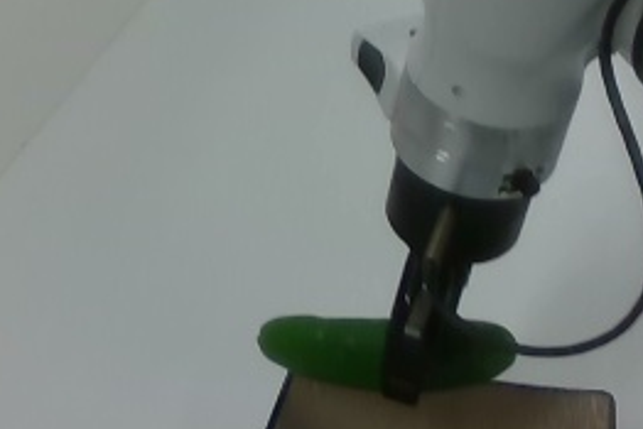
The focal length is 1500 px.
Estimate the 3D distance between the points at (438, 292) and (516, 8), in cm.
18.8
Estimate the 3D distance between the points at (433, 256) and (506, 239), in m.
0.039
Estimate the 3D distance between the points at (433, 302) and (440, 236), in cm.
4.6
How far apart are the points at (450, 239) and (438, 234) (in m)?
0.007
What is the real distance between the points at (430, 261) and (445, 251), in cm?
1.1
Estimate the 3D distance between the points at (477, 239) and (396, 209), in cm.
4.6
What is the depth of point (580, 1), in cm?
66.5
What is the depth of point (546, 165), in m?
0.742
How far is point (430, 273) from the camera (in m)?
0.792
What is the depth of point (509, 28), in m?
0.671
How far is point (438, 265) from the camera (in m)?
0.787
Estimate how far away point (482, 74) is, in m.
0.697
